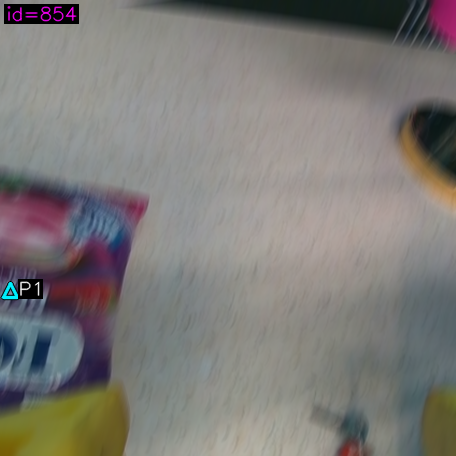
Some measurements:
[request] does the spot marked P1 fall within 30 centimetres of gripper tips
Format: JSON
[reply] {"result": true}
